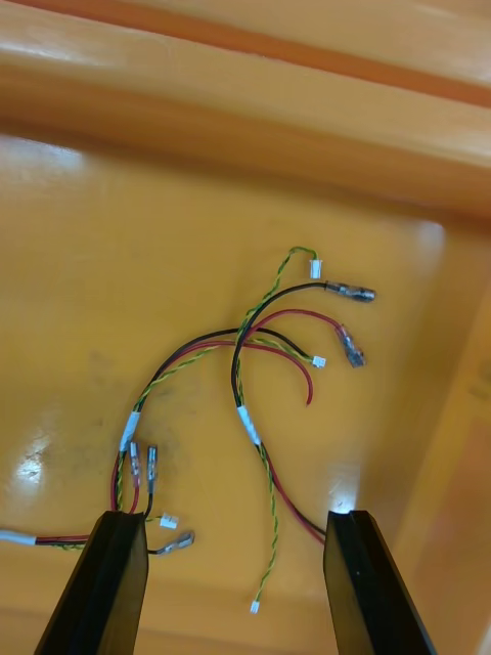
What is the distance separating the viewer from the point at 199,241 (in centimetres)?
17.9

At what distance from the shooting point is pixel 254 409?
200mm

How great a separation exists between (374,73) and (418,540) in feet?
0.69

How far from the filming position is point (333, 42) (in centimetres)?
10.4

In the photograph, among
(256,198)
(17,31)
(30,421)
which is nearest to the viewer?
(17,31)

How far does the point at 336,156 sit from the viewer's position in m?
0.13

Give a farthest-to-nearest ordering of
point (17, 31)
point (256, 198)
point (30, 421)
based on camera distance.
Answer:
point (30, 421) → point (256, 198) → point (17, 31)

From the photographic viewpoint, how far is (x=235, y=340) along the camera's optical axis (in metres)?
0.19

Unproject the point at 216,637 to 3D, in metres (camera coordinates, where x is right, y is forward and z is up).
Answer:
(-0.012, 0.240, -0.187)

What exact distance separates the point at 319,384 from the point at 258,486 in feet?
0.21

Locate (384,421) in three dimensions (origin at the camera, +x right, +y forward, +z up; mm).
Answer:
(74, 203, -47)

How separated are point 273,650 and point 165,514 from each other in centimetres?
11.9

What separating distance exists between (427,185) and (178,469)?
171 millimetres

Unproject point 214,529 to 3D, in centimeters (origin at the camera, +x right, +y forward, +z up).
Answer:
(-1.2, 21.9, -11.0)

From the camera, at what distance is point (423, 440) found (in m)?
0.21

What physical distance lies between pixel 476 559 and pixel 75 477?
19.1 cm

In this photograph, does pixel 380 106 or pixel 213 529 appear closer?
pixel 380 106

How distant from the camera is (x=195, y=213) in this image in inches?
6.93

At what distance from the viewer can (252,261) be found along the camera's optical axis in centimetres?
18.1

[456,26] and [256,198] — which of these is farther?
[256,198]

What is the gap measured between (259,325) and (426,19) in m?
0.12

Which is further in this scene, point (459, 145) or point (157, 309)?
point (157, 309)

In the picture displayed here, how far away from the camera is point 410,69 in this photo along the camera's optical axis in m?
0.11
